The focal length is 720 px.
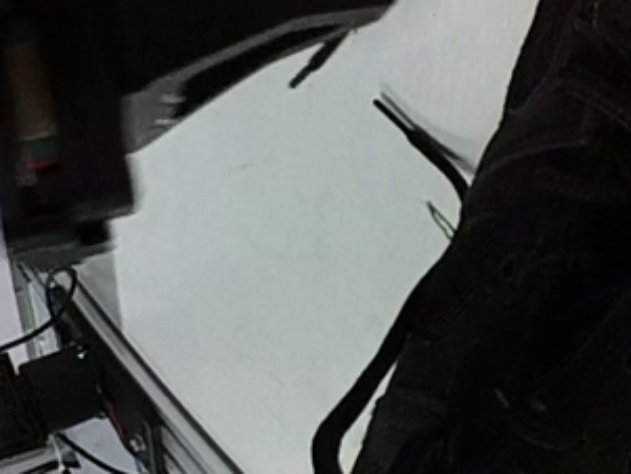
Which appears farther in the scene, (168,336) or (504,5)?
(168,336)

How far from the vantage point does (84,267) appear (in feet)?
1.944

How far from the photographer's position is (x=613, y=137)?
97 mm

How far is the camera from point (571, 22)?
0.346ft

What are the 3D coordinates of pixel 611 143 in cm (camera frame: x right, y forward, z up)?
(4.3, 9.8, 1.3)

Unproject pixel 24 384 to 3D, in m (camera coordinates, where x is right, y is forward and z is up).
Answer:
(-0.228, 0.528, -0.117)

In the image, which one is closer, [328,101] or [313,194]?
[328,101]

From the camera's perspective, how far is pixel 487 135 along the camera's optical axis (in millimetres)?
210

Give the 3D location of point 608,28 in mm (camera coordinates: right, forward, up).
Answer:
(42, 95, 30)

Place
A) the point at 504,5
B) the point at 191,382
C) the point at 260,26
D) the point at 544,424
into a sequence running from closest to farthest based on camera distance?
the point at 544,424
the point at 260,26
the point at 504,5
the point at 191,382

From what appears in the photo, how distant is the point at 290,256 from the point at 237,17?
0.586 feet

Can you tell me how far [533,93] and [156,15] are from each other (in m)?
0.075

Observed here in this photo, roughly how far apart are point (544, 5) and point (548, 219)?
41 millimetres

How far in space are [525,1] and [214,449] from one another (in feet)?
1.205

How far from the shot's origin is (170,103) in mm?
171

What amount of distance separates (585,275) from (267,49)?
10.5cm

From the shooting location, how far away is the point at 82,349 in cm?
56.9

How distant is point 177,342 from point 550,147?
1.279 feet

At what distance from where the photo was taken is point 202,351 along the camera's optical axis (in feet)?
1.424

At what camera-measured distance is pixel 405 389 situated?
13.1 cm

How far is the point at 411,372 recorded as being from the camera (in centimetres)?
13.1

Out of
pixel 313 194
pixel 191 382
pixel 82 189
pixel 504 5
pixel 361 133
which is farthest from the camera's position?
pixel 191 382

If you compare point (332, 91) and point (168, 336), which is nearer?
point (332, 91)
